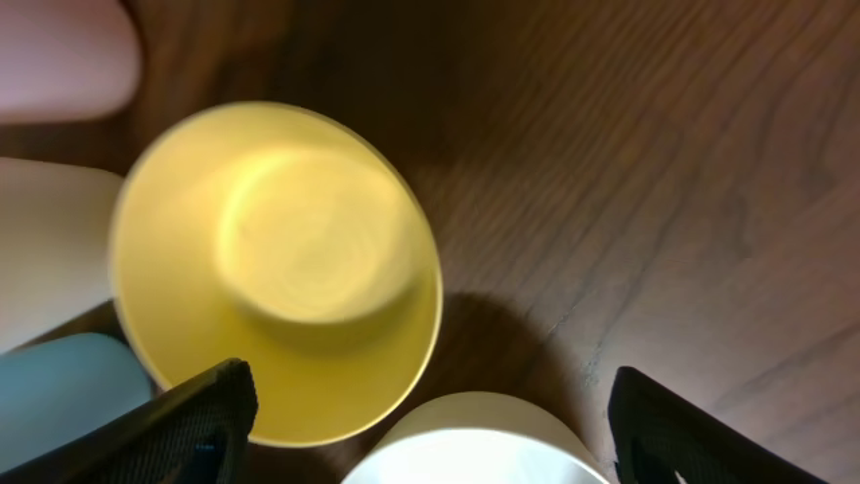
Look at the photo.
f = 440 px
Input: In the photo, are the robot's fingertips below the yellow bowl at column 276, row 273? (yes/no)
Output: yes
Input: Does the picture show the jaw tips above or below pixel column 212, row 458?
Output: above
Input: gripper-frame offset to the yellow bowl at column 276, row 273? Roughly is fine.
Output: left: 67 millimetres, down: 23 millimetres, forward: 97 millimetres
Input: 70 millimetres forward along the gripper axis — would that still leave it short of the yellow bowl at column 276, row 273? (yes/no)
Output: yes
